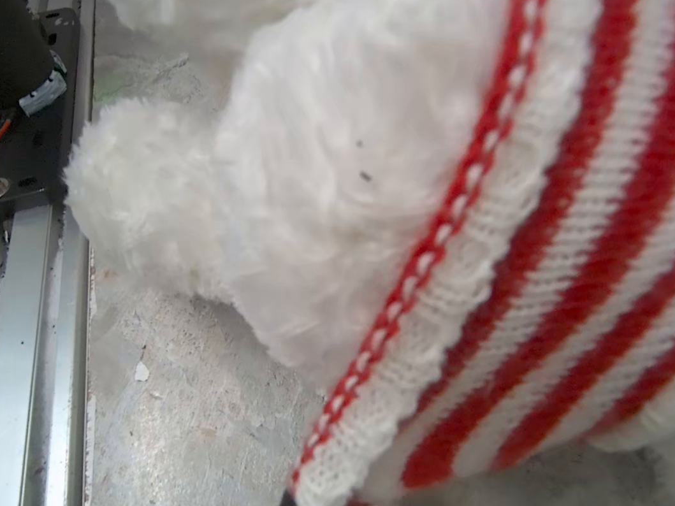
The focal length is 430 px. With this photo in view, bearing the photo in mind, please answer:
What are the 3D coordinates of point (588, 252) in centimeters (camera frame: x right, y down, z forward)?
(3.6, 0.0, 6.6)

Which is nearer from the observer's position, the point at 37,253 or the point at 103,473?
the point at 103,473

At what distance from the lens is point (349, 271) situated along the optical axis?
7.1 centimetres

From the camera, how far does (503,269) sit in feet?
0.214

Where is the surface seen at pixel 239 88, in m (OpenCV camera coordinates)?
(-0.018, -0.027, 0.076)

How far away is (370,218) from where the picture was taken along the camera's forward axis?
0.217 ft

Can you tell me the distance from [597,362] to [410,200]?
0.146ft

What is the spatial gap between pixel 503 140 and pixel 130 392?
0.595ft

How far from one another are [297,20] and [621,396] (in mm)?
86

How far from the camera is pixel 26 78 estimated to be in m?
0.260

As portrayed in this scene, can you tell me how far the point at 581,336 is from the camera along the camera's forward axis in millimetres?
74

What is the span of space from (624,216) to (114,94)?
0.322 m

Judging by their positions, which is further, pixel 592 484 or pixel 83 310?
pixel 83 310

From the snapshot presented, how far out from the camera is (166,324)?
20.0 cm

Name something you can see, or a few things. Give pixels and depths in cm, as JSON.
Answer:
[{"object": "red-and-white striped knit garment", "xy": [638, 184], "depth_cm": 6.5}]

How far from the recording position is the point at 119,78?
12.06 inches

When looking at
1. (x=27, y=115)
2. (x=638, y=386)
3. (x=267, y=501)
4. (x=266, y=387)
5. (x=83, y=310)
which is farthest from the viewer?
(x=27, y=115)

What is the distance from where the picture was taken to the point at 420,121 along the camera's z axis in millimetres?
63
